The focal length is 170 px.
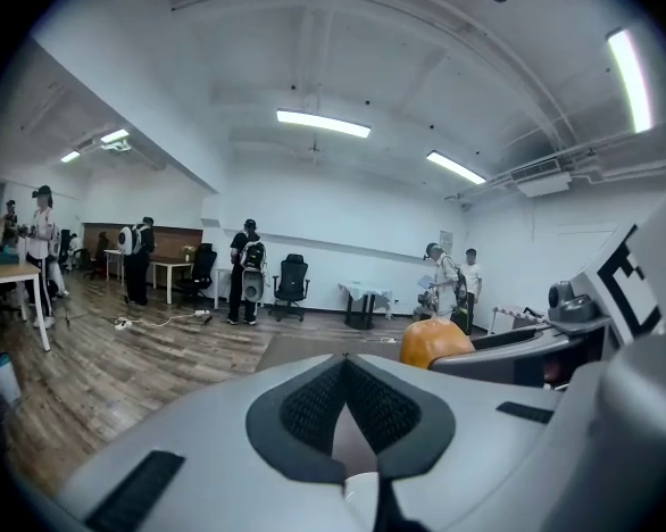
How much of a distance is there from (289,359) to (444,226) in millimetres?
4502

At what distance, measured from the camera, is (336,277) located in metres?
3.541

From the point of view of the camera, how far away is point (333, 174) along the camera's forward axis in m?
3.327

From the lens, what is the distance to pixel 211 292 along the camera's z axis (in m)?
3.060

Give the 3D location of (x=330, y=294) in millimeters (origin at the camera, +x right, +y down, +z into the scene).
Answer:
(-61, 603, 3538)

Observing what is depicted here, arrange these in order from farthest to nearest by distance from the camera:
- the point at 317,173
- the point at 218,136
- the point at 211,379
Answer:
the point at 317,173
the point at 218,136
the point at 211,379

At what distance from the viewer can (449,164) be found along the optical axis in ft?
6.924

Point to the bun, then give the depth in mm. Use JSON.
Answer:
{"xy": [433, 342], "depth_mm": 137}

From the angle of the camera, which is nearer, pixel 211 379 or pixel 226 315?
pixel 211 379

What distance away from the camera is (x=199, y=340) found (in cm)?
170.3

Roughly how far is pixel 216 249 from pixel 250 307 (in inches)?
62.64

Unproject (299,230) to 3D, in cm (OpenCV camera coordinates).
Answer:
(-66.3, -70.7, 333.6)

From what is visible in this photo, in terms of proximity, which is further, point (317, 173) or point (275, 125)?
point (317, 173)

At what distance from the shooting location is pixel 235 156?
3.034m

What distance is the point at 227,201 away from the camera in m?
3.088

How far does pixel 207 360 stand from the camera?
4.592 feet

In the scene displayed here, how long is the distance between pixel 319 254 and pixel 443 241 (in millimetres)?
3016

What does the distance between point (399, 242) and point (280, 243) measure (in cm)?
253.0
